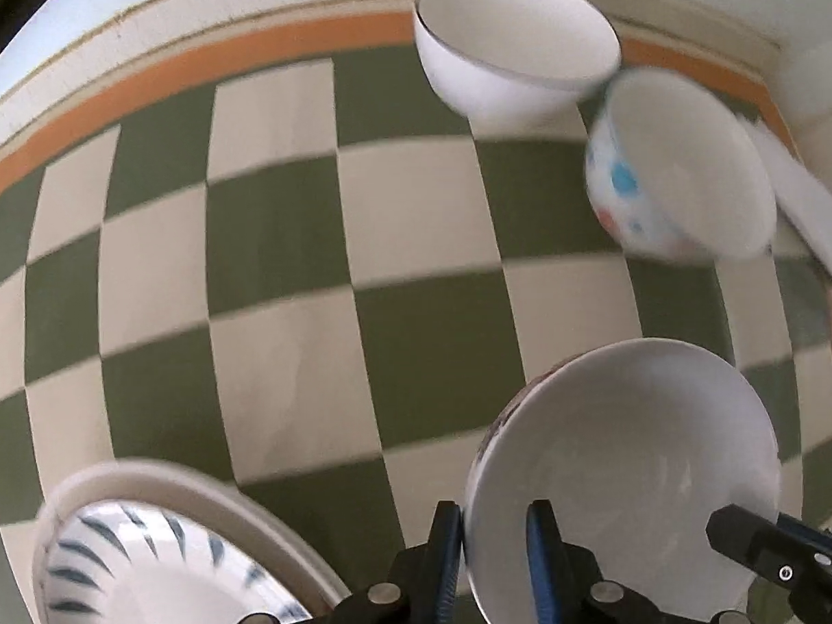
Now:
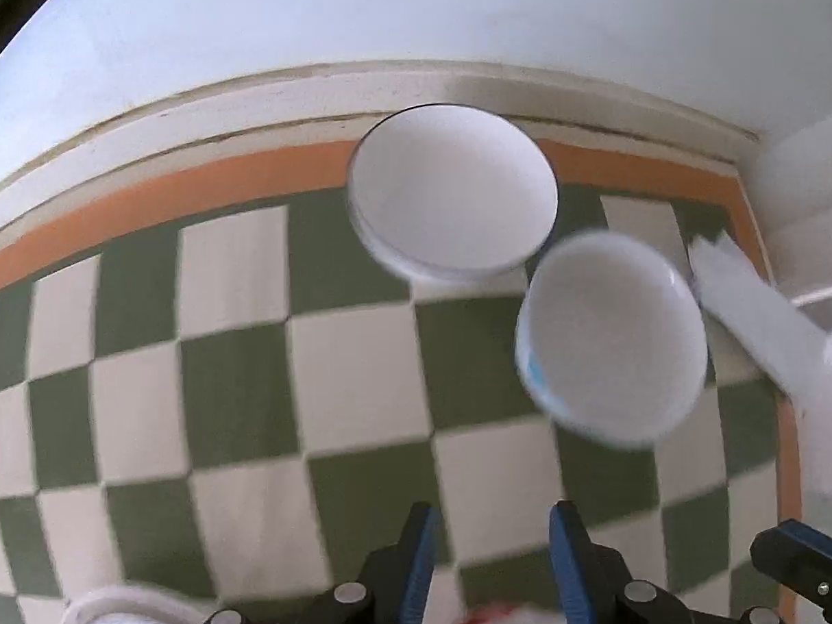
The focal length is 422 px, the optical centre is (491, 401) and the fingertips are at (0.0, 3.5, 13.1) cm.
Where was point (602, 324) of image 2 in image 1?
[674, 155]
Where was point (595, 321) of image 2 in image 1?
[667, 151]
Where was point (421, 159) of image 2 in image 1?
[481, 6]
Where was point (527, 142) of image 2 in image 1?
[583, 1]
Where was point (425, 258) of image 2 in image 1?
[503, 65]
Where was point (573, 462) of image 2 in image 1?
[650, 302]
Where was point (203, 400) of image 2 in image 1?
[232, 238]
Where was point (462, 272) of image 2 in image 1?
[540, 83]
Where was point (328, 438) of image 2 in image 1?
[383, 267]
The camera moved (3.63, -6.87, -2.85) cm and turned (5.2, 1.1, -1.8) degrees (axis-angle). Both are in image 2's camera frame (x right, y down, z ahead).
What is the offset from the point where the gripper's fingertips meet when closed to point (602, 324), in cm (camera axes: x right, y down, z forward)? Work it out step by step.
In image 1: (674, 155)
Lens distortion: too large to triangulate
Estimated depth ~ 22.5 cm
Right of the camera ~ 6.2 cm
Down from the camera ~ -4.3 cm
Offset = (right, down, depth) - fingertips = (6.2, -4.3, 22.5) - (0.0, 3.5, 13.1) = (6.2, -7.8, 9.4) cm
If I closed now, would that point be between the fingertips? no
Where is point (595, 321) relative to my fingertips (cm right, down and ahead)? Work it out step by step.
In image 1: (667, 151)
Lens distortion: too large to triangulate
Estimated depth ~ 22.4 cm
Right of the camera ~ 5.8 cm
Down from the camera ~ -4.4 cm
Offset = (right, down, depth) - fingertips = (5.8, -4.4, 22.4) - (0.0, 3.5, 13.1) = (5.8, -7.9, 9.3) cm
If I closed now, would that point be between the fingertips? no
